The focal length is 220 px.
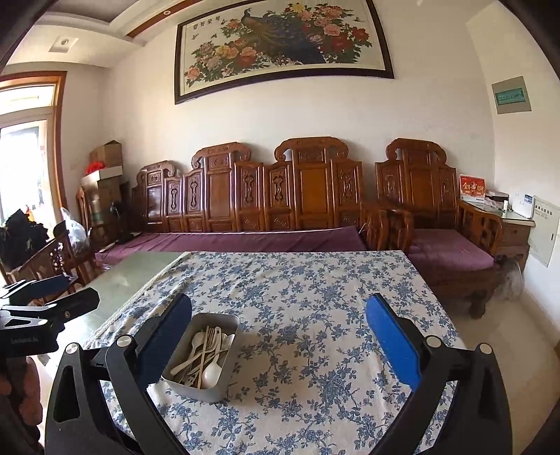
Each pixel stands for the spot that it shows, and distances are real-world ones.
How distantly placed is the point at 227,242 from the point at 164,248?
47.1cm

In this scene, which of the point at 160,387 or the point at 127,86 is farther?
the point at 127,86

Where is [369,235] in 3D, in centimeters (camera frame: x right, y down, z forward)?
(50.4, -0.7, 112.8)

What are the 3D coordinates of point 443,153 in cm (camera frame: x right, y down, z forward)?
(124.7, -62.3, 118.8)

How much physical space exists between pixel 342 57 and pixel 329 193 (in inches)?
42.57

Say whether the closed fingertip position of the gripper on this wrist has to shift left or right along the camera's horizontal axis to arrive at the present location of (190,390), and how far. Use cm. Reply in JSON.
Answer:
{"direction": "left", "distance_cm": 15.3}

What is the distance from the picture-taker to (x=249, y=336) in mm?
466

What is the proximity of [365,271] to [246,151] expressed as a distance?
1.231 meters

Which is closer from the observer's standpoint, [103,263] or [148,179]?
[103,263]

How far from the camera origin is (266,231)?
5.086 feet

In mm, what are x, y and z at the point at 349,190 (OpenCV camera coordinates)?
(485, -311, 1406)

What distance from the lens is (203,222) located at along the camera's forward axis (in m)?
1.658

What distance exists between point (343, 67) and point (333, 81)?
5.84 inches

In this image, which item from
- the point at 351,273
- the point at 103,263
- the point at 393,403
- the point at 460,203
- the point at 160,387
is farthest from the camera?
the point at 103,263

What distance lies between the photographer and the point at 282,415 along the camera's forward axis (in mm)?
271

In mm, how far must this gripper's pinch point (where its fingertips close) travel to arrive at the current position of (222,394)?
319

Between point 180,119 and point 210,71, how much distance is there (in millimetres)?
495

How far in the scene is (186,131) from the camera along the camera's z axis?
1.575 meters

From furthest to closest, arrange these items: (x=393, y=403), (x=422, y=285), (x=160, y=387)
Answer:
(x=422, y=285) > (x=160, y=387) > (x=393, y=403)

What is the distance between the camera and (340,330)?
45.9 centimetres

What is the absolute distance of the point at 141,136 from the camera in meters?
1.653

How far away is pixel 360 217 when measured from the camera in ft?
4.589

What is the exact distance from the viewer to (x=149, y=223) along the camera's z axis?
5.861 feet

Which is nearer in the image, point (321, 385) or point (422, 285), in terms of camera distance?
point (321, 385)

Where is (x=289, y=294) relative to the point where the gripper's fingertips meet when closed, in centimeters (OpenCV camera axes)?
(3.0, 13.4, 49.3)

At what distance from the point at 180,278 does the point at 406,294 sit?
2.552ft

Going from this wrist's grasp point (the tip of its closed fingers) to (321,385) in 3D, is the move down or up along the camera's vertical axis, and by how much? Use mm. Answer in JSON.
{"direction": "down", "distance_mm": 239}
